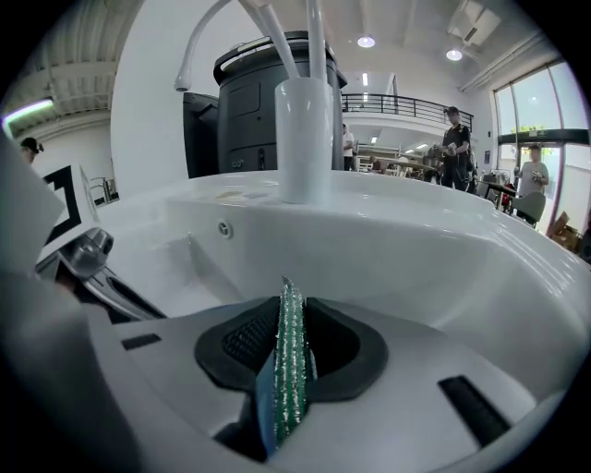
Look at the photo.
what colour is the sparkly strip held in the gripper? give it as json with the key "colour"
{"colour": "green and silver"}
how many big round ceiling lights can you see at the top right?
two of them
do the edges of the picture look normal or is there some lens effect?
it's a wide fisheye view with dark, blacked-out corners.
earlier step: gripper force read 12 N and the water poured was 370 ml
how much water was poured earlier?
370 ml
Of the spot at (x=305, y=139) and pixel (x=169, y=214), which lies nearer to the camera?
spot at (x=305, y=139)
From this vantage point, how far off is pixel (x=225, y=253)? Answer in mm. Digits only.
180
